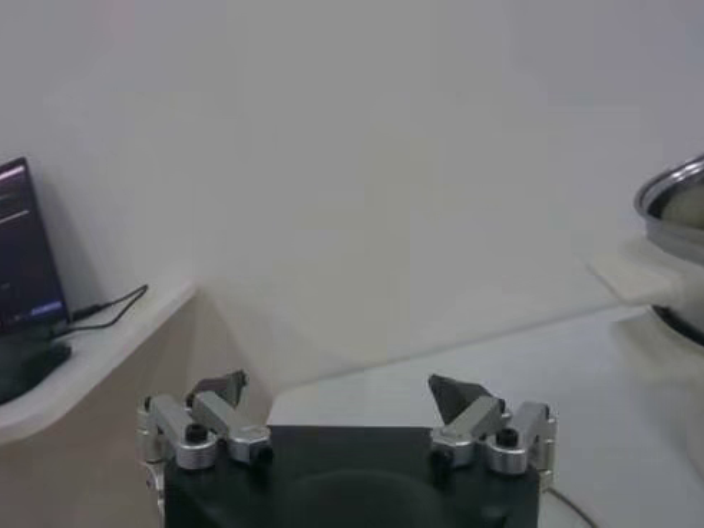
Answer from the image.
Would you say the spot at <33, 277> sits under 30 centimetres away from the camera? No
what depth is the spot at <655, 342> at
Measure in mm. 330 millimetres
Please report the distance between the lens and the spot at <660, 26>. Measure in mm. 565 millimetres
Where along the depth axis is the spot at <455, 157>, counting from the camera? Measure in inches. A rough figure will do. 24 inches
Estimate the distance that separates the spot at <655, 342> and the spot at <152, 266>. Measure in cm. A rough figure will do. 62 centimetres
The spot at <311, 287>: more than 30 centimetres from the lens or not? Yes
